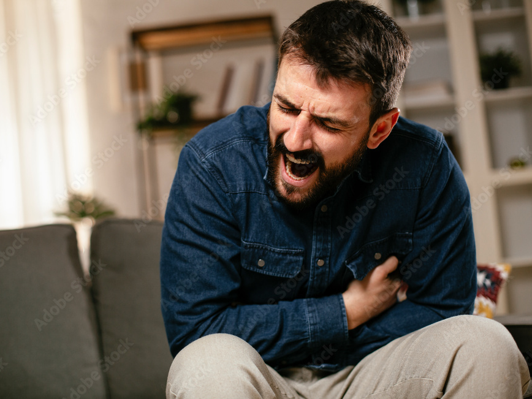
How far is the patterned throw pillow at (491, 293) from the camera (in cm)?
146.0
